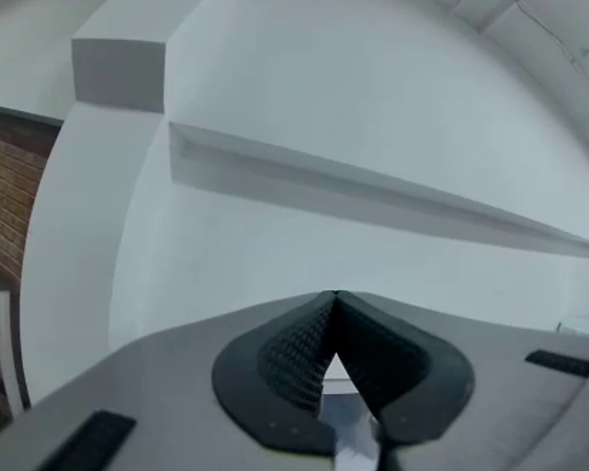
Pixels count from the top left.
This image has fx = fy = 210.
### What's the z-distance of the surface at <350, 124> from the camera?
It's 629 mm away.

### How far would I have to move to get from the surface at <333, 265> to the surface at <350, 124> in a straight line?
Roughly 496 mm in a straight line.

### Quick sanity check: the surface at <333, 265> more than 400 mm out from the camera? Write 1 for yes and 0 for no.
1

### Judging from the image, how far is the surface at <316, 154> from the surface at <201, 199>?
Just about 424 mm.

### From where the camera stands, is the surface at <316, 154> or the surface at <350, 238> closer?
It looks like the surface at <316, 154> is nearer.

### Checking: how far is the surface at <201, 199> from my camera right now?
Looks like 729 mm.

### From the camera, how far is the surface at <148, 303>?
That's 691 mm.

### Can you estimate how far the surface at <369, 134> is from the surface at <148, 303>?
They're about 944 mm apart.

